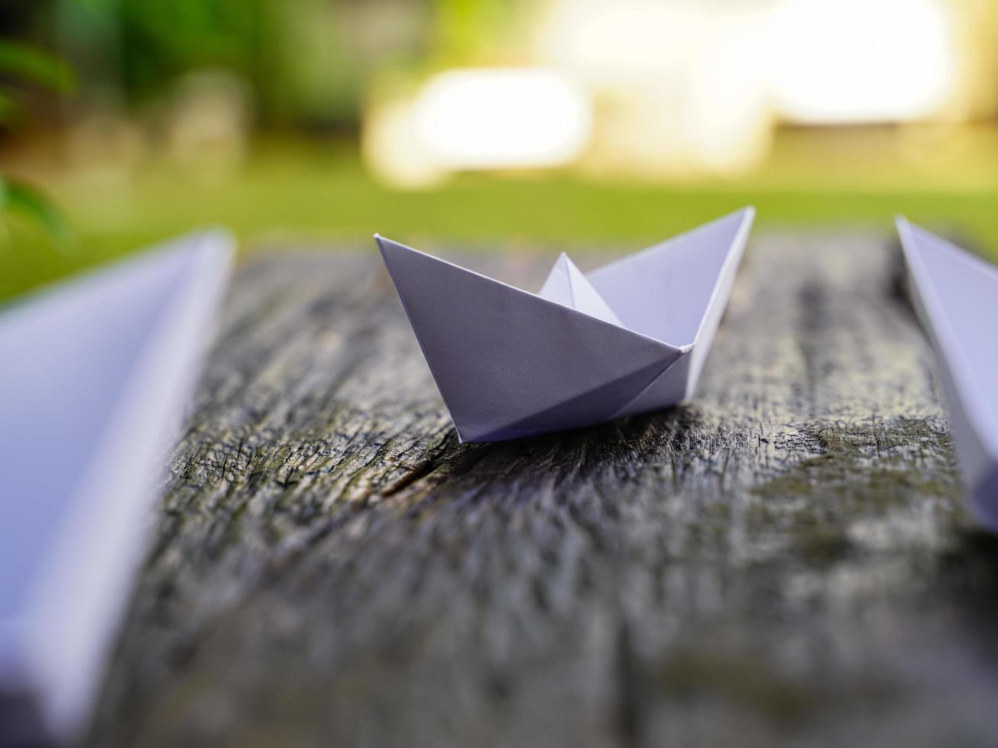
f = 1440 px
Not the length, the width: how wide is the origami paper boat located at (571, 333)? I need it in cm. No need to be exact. About 4 centimeters.
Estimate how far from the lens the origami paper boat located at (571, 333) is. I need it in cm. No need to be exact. About 38 centimeters.
